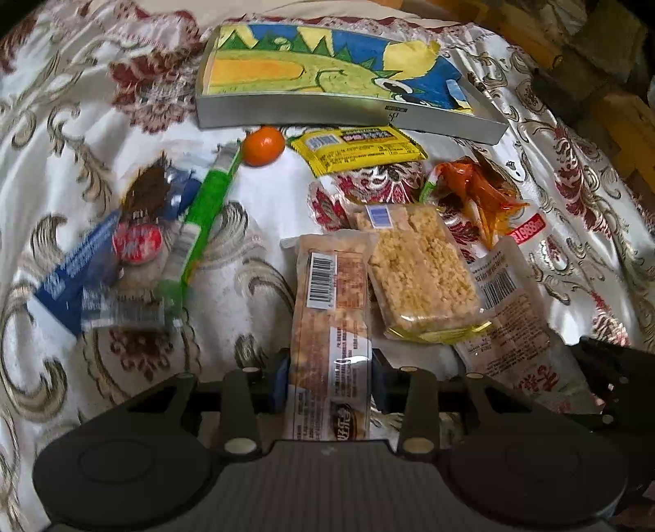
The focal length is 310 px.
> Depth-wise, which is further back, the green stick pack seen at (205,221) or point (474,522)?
The green stick pack seen at (205,221)
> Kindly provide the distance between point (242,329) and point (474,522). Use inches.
5.7 in
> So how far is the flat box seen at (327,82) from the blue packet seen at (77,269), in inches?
12.8 in
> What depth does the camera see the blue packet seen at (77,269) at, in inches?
4.8 in
